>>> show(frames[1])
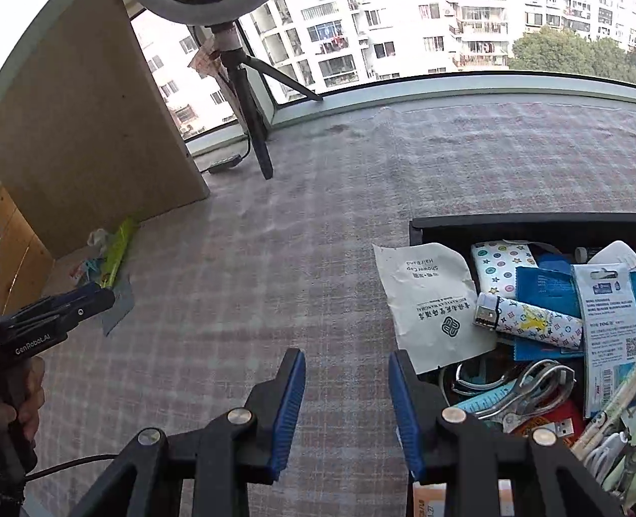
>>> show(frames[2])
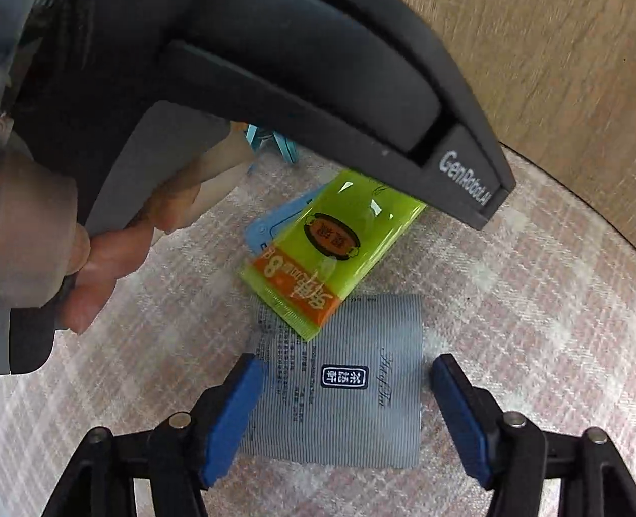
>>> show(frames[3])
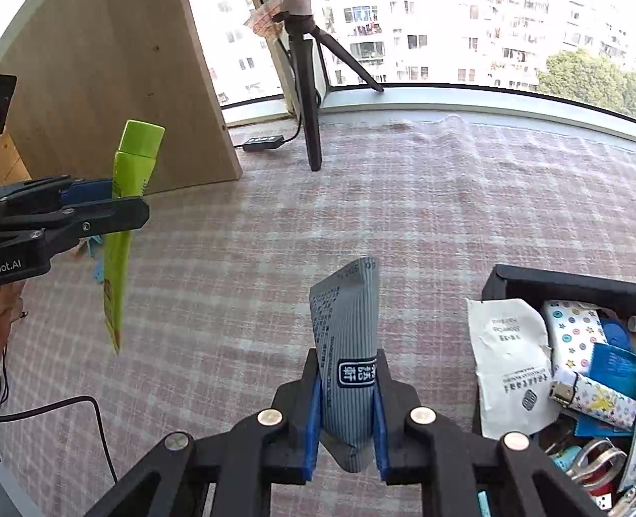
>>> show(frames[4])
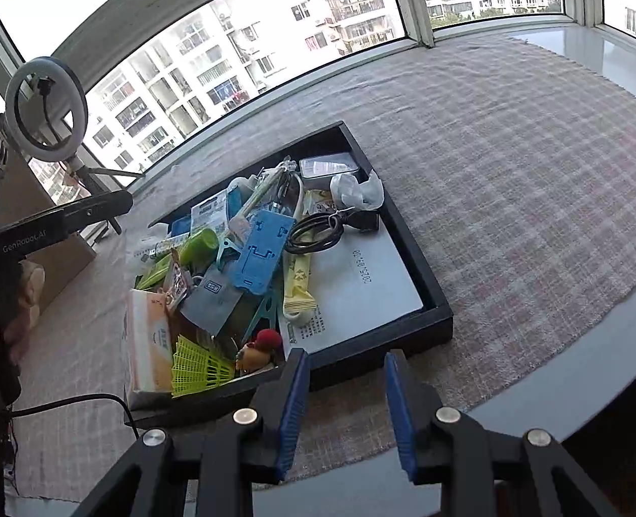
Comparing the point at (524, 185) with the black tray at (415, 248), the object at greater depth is the point at (524, 185).
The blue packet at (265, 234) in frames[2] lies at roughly 6.0 inches from the camera.
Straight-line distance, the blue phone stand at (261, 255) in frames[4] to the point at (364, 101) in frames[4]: 15.9 inches.
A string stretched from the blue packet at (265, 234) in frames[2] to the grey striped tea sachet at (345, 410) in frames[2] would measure 3.6 inches.
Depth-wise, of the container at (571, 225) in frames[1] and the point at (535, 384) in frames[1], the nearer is the point at (535, 384) in frames[1].
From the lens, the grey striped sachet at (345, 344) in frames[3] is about 3.6 inches away.
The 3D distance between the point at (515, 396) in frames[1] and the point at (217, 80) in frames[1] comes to 20.6 inches.
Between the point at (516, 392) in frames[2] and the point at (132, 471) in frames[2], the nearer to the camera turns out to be the point at (132, 471) in frames[2].
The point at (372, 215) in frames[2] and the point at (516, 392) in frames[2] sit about 4.0 inches from each other.
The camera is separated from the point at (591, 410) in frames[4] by 5.9 inches.
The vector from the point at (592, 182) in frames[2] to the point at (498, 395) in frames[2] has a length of 5.2 inches.
